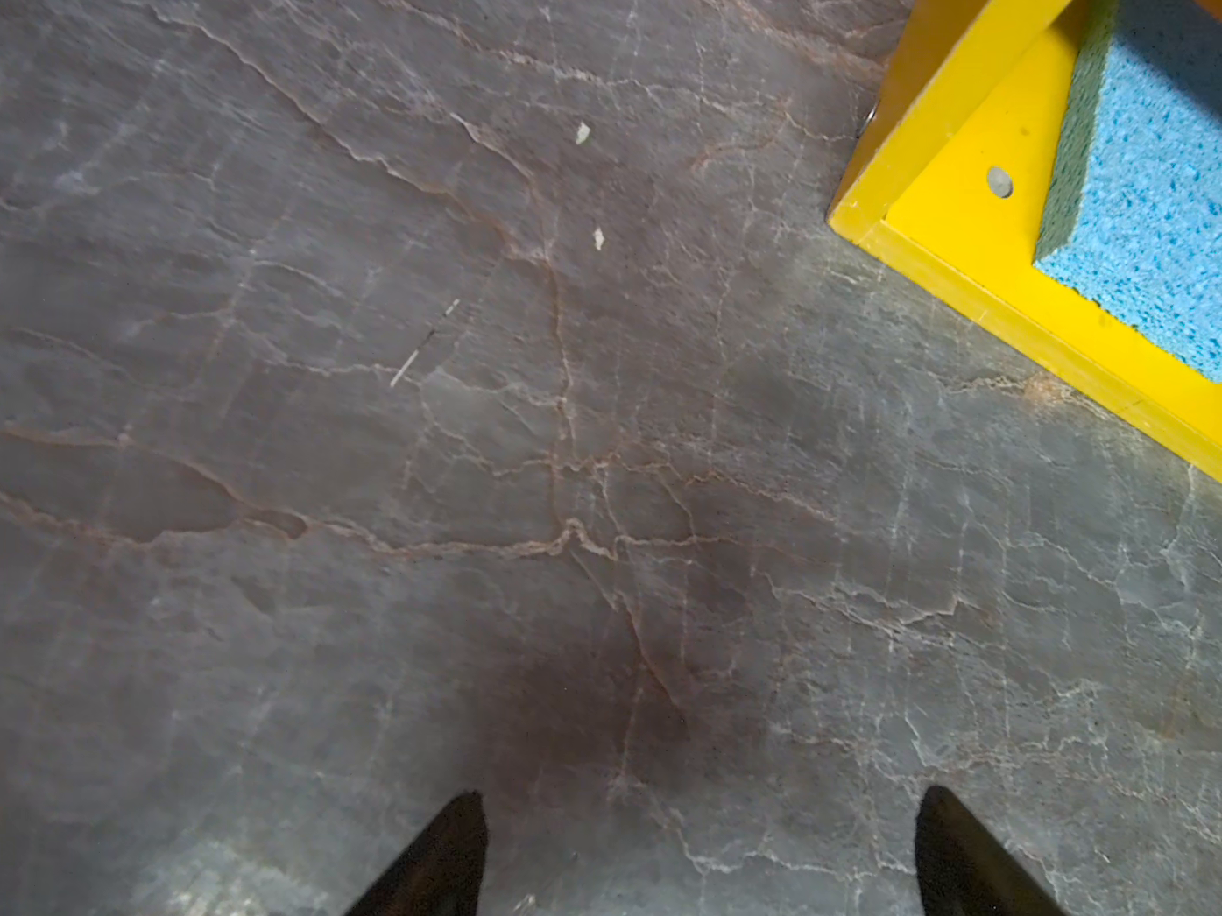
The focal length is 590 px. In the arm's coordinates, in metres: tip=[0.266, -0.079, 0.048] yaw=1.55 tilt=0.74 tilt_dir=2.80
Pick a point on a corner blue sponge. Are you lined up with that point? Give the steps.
Corner blue sponge: at (1159, 229)
Spot straight below the gripper: (643, 771)
Error right in the picture: about 0.148 m
Error up in the picture: about 0.137 m
Picture right, in the arm's axes = (cos(yaw), sin(yaw)) = (cos(1.55), sin(1.55)) = (0.021, 1.000)
Picture up, in the arm's axes = (-sin(yaw), cos(yaw)) = (-1.000, 0.021)
Move = error right * picture right + error up * picture up = 0.148 * (0.021, 1.000) + 0.137 * (-1.000, 0.021) = (-0.134, 0.151) m
Goal = tip + move = (0.266, -0.079) + (-0.134, 0.151) = (0.132, 0.072) m
Distance to move = sqrt((-0.134)^2 + 0.151^2) = 0.202 m
Lined up (within 0.02 m)? 0.202 >= 0.02, so no
